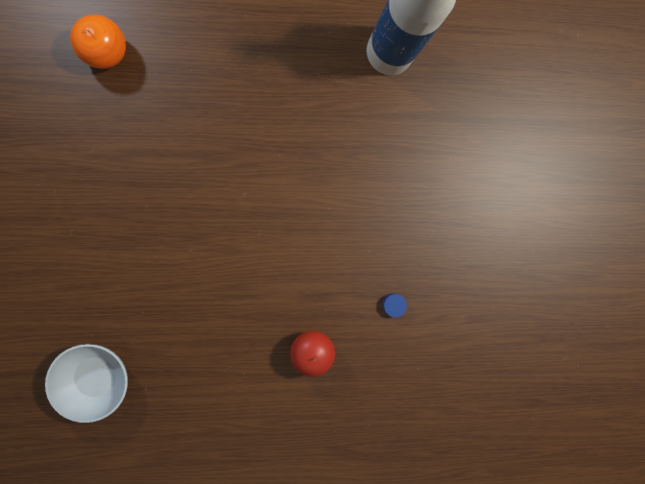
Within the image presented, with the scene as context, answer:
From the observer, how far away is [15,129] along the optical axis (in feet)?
2.36

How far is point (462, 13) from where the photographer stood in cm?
78.8

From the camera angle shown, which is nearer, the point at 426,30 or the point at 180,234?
the point at 426,30

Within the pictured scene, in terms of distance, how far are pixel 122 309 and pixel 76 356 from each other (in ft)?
0.29

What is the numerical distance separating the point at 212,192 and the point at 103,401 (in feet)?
1.14

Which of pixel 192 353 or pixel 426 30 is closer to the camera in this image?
pixel 426 30

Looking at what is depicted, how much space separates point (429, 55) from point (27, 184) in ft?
2.11

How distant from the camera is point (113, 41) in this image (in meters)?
0.68

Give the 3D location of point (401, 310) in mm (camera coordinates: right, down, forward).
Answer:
(124, 107, 760)

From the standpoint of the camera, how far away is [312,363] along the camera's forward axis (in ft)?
2.30

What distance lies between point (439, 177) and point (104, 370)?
0.59m

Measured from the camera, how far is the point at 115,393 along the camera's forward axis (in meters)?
0.72

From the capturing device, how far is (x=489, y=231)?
791 millimetres

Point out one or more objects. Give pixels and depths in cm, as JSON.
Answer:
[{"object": "bowl", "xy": [86, 383], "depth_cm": 72.4}, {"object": "cap", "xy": [394, 304], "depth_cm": 75.9}]

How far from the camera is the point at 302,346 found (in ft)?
2.31

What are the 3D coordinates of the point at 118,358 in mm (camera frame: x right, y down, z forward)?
(-289, 165, 698)

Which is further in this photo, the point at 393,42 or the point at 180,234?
the point at 180,234

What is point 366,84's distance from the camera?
2.532 ft
